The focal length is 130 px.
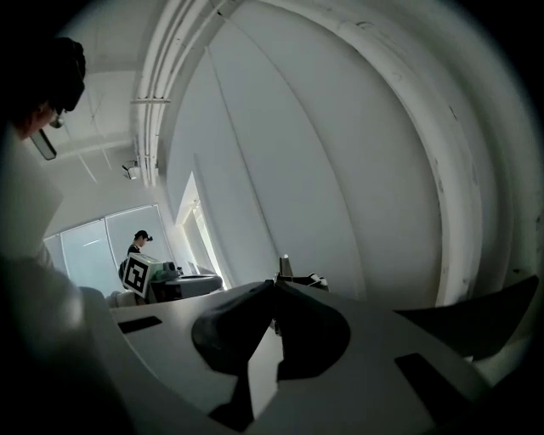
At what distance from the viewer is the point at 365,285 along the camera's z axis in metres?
0.294

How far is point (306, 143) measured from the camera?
32.1cm

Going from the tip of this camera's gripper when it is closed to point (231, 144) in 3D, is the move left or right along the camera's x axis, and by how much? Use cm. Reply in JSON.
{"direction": "left", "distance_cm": 18.3}

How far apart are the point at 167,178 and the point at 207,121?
2.252 m

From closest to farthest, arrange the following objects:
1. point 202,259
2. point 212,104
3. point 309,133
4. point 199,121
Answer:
point 309,133
point 212,104
point 199,121
point 202,259

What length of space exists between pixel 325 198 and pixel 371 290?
300mm

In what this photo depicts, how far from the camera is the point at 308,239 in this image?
1.284 feet

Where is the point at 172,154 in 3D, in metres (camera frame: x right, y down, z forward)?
(-1.405, -0.878, 1.425)

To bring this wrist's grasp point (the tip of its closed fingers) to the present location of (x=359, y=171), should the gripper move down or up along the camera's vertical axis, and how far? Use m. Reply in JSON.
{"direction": "up", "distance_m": 0.159}

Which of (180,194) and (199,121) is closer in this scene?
(199,121)

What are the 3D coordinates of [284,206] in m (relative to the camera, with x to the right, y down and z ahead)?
(0.037, -0.033, 0.425)

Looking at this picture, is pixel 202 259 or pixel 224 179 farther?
pixel 202 259

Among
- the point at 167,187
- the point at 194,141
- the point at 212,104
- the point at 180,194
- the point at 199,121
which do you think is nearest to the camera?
the point at 212,104

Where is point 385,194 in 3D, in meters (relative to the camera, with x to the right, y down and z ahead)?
(0.250, -0.050, 0.230)

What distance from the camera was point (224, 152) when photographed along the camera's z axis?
22.61 inches

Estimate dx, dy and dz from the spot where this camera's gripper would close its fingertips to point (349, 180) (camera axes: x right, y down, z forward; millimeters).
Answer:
(191, -140, 170)

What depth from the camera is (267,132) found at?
393 mm

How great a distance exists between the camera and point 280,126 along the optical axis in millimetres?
354

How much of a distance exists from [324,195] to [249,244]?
42.3 centimetres

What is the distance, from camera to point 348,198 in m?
0.289

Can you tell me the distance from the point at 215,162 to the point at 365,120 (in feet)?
2.286

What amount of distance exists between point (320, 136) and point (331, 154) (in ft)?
0.192

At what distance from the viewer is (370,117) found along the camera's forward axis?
0.666ft

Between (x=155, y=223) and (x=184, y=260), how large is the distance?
1030 millimetres

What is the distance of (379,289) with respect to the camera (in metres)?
0.268

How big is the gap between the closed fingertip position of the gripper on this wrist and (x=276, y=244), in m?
0.388

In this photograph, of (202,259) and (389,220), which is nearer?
(389,220)
